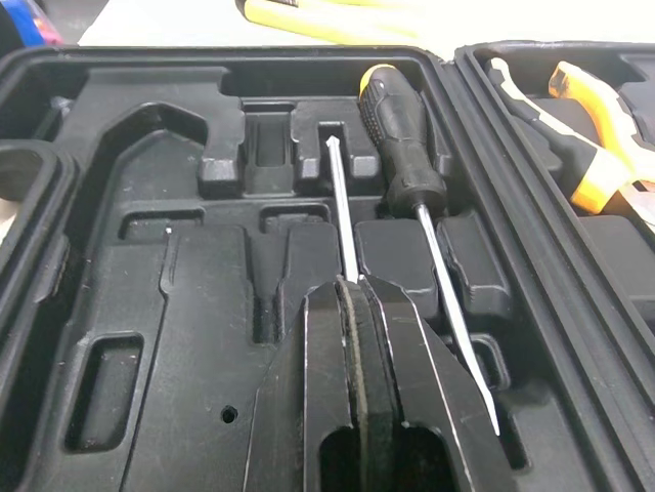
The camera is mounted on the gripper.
The distance from the spot at (213, 417) to the slim screwdriver seen at (342, 205) is 7 cm.
The distance from the spot at (131, 74) to the spot at (505, 96) is 16 cm.
The distance from the spot at (384, 22) to the spot at (499, 85) is 13 cm.
The distance from the spot at (459, 385) to the spot at (254, 235) is 9 cm.
The z-distance from the camera to the slim screwdriver seen at (342, 205) is 13 cm.
